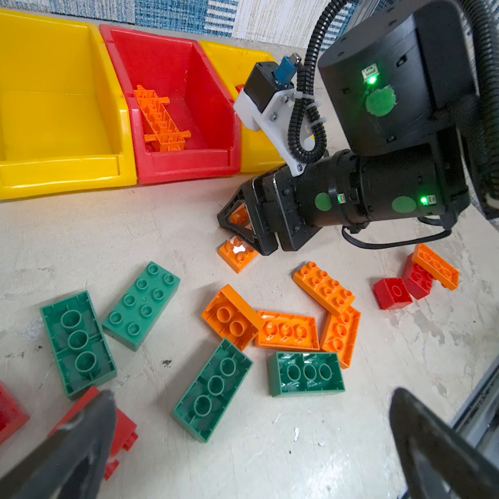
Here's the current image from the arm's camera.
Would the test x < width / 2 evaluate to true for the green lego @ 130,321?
Yes
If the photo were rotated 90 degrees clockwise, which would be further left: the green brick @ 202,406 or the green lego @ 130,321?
The green brick
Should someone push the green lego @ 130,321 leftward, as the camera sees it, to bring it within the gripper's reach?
No
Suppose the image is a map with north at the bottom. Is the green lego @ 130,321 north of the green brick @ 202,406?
No
